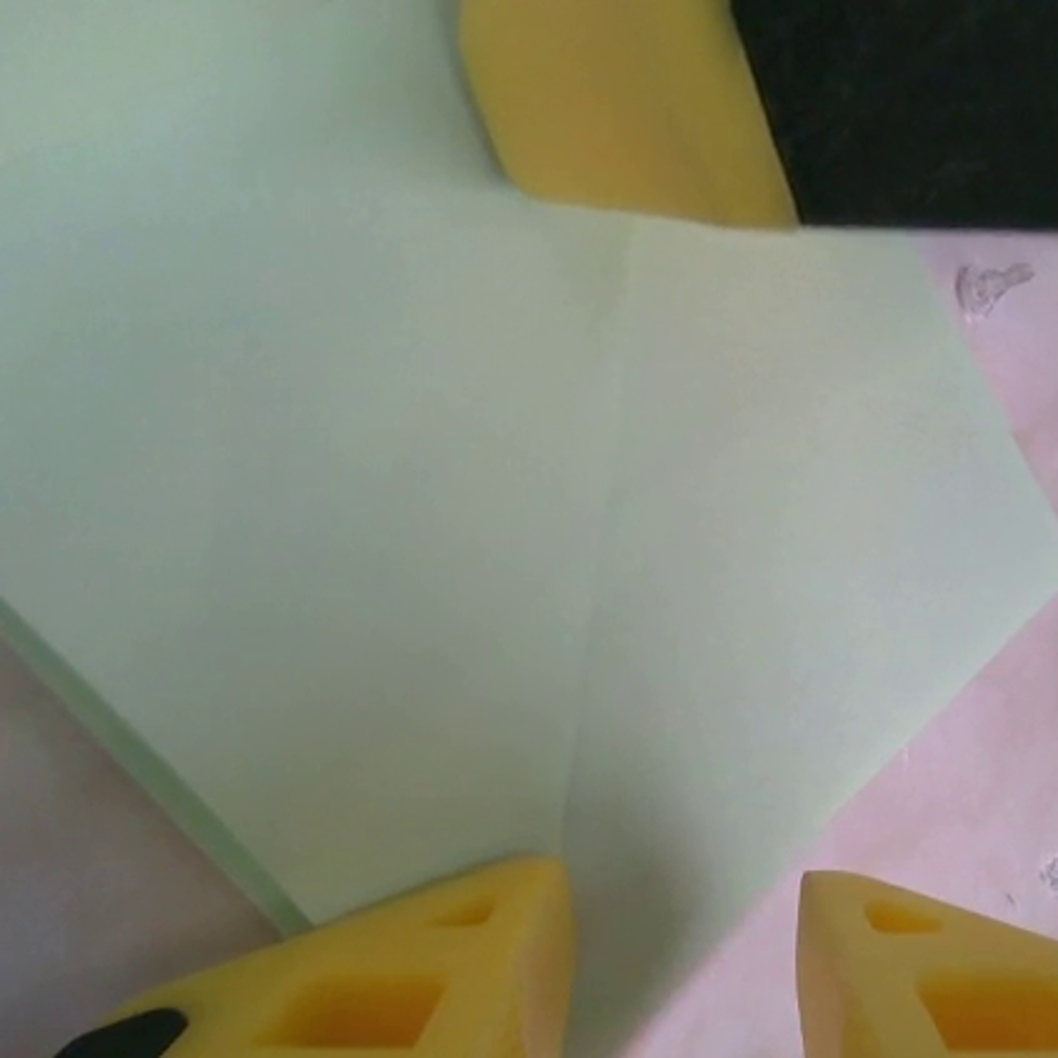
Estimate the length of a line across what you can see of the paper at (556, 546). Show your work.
Physical span ≈ 9.4 cm
Edge pixels: (120, 129), (832, 810)
Span in the image = sqrt((832 - 120)^2 + (810 - 129)^2) = 985 px
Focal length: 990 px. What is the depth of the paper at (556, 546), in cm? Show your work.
Distance = focal length * physical span / span in the image = 990 * 9.4 / 985 = 9.4 cm
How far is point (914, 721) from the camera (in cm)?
11.8
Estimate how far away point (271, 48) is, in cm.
7.9
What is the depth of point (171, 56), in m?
0.075
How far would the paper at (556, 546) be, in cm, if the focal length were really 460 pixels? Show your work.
Distance = focal length * physical span / span in the image = 460 * 9.4 / 985 = 4.4 cm
